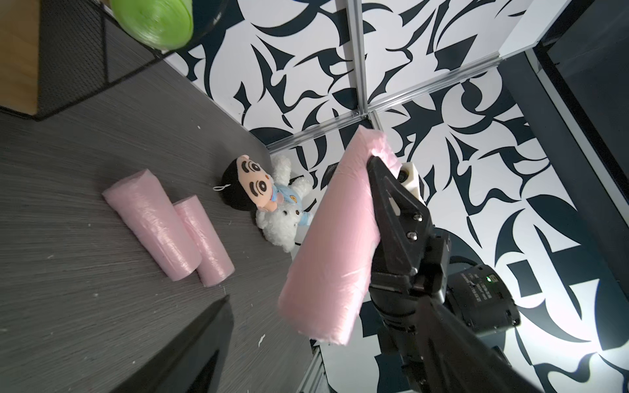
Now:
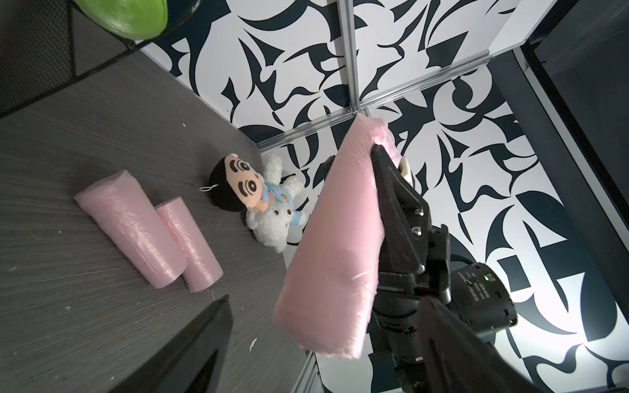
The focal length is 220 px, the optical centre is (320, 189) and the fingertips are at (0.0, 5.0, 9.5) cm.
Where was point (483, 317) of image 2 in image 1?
[485, 317]
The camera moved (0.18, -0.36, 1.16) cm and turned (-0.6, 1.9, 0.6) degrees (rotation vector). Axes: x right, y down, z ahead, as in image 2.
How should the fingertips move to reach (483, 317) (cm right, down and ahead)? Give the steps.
Match in image 1: (485, 317)
Lens distortion: small
Corrected for the turn = (485, 317) rotated by (0.6, -1.9, -0.6) degrees = (474, 309)
Disparity in x = 474 − 483 = -9 px, too small to triangulate
Estimated depth ≈ 18.9 cm
Right of the camera ≈ 14.0 cm
Down from the camera ≈ 10.4 cm
Offset = (right, down, depth) − fingertips = (14.0, 10.4, 18.9) − (0.0, 5.0, 9.5) = (14.0, 5.4, 9.4) cm
Would closing now pinch that exact spot? no
